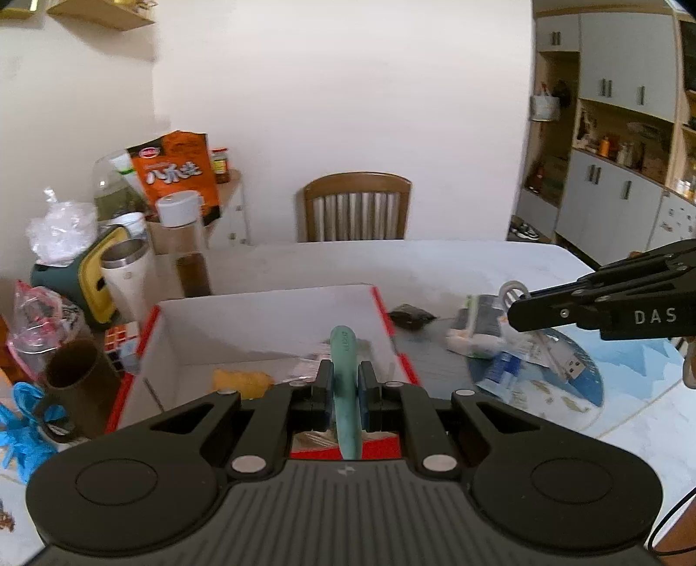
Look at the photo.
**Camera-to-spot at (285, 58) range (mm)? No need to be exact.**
Approximately 982 mm.

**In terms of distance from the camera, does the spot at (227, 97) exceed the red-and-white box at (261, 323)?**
Yes.

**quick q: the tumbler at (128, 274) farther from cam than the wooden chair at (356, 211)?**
No.

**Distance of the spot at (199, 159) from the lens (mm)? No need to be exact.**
631 mm or so.

